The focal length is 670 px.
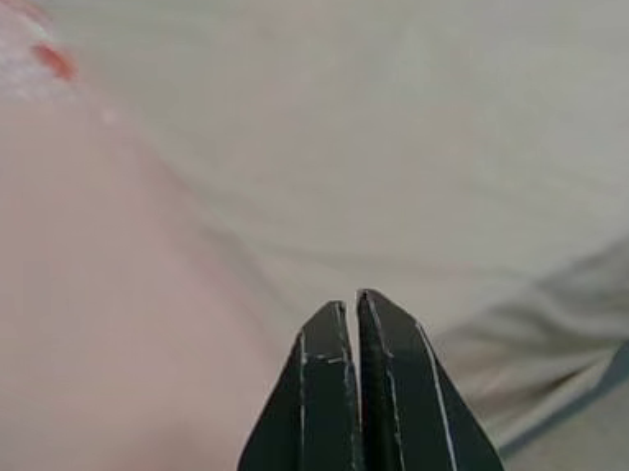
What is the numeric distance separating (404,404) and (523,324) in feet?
1.345

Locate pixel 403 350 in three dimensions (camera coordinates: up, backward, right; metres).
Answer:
(-0.015, -0.090, 0.012)

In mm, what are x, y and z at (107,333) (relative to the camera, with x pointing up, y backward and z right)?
(-33, -223, -70)

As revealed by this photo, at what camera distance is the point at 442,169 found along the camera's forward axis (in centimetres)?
54.6

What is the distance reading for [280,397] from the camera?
8.4cm

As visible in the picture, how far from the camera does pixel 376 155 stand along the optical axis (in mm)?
547

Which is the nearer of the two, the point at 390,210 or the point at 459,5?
the point at 390,210

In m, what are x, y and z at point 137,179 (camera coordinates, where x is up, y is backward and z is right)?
(0.027, -0.313, -0.084)

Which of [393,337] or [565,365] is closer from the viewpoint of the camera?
[393,337]

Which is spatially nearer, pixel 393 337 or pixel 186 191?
pixel 393 337

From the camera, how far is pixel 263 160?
51.8cm

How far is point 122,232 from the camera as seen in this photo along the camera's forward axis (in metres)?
0.267

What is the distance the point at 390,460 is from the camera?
7.5cm

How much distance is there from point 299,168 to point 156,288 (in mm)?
278

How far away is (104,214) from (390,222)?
261 millimetres

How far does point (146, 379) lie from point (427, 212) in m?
0.322

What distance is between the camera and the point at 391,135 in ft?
1.871

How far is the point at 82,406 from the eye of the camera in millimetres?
202

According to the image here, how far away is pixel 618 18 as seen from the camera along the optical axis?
32.71 inches

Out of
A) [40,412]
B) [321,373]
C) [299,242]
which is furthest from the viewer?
[299,242]

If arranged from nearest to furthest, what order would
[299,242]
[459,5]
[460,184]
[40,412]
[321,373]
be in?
[321,373], [40,412], [299,242], [460,184], [459,5]

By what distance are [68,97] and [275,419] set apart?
0.958 feet

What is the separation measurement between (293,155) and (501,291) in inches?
7.39
